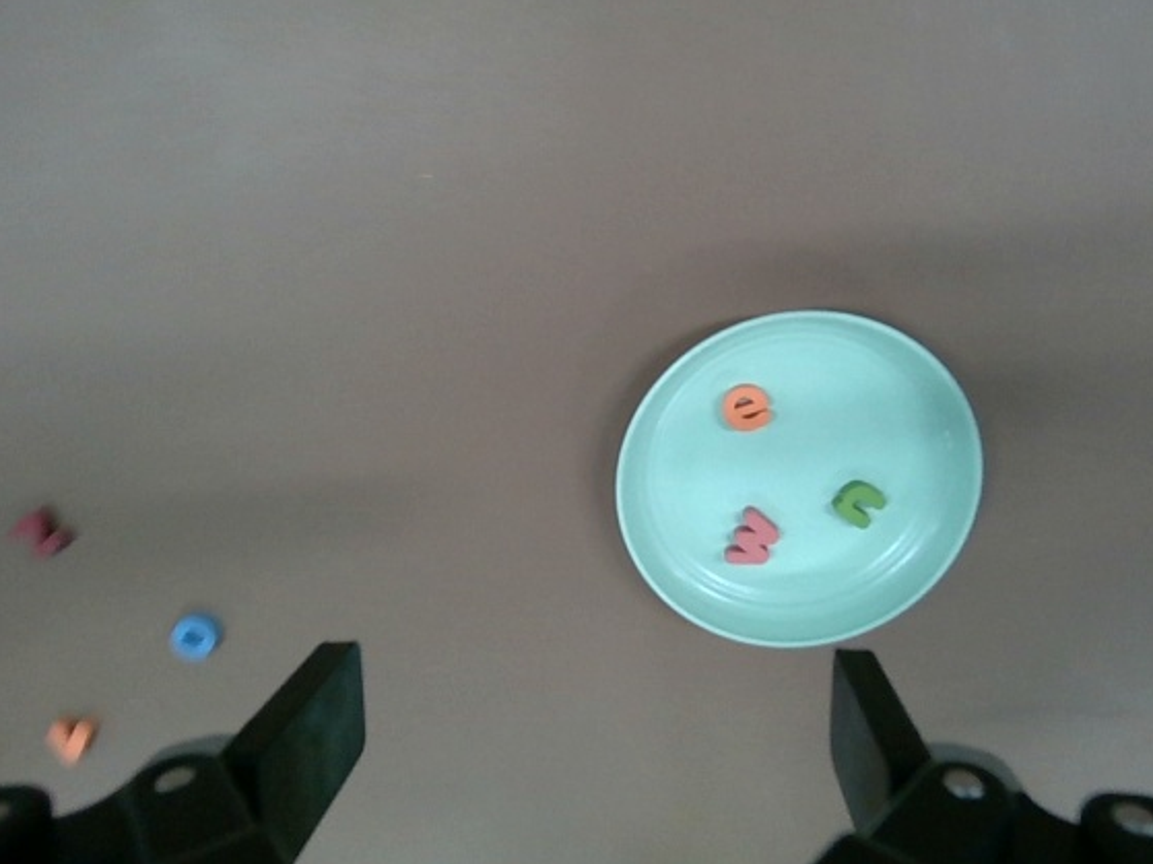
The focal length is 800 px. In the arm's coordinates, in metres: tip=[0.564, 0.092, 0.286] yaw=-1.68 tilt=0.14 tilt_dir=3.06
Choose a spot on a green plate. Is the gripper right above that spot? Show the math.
Green plate: pixel (900, 413)
Going straight down, the gripper lands at: (629, 353)
Gap right in the picture ~ 0.149 m
Gap up in the picture ~ -0.035 m
Picture right, in the arm's axes = (cos(yaw), sin(yaw)) = (cos(-1.68), sin(-1.68)) = (-0.109, -0.994)
Picture up, in the arm's axes = (-sin(yaw), cos(yaw)) = (0.994, -0.109)
Move = gap right * picture right + gap up * picture up = 0.149 * (-0.109, -0.994) + (-0.035) * (0.994, -0.109) = (-0.051, -0.144) m
Target = tip + move = (0.564, 0.092) + (-0.051, -0.144) = (0.513, -0.052) m
Length of the move = sqrt((-0.051)**2 + (-0.144)**2) = 0.153 m
Lined up (within 0.02 m)? 0.153 >= 0.02, so no
